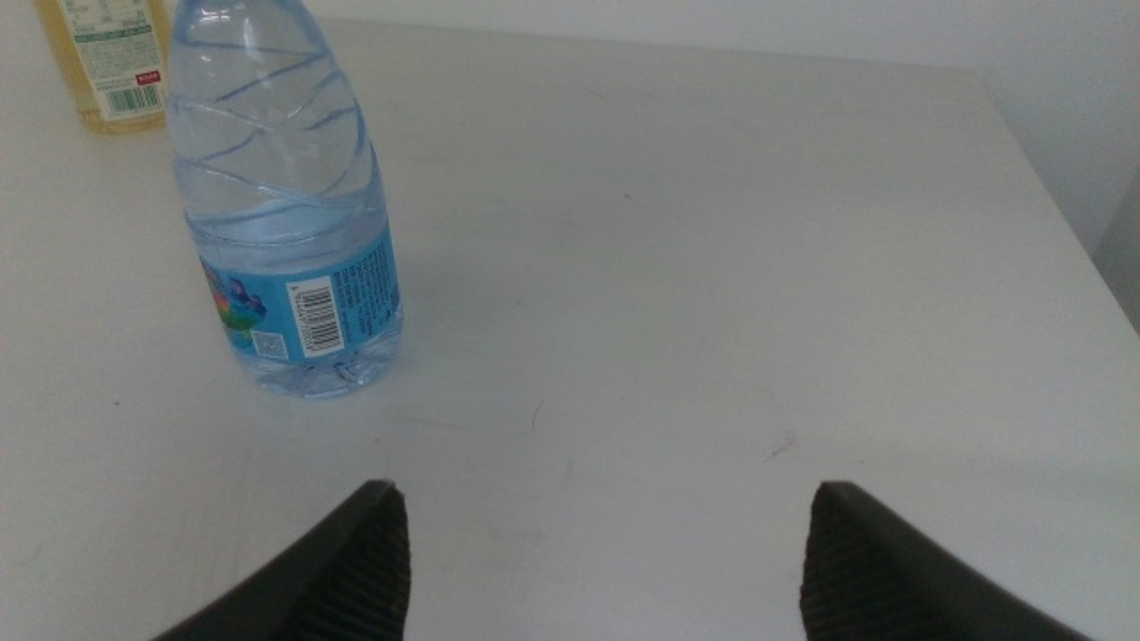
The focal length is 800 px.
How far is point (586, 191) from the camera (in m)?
0.43
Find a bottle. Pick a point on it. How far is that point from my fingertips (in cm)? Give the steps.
Where the fingertips would meet: pixel (607, 542), depth ~ 11.9 cm
Bottle: pixel (275, 157), depth ~ 23.8 cm
Forward = object depth - fingertip depth = 23.8 - 11.9 = 11.9 cm
Right of the fingertips ~ -9.1 cm
Down from the fingertips ~ -8.2 cm
Distance = sqrt(forward**2 + right**2 + down**2) = sqrt(11.9**2 + (-9.1)**2 + (-8.2)**2) = 17.1 cm
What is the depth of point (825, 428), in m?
0.30
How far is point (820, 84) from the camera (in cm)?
55.2
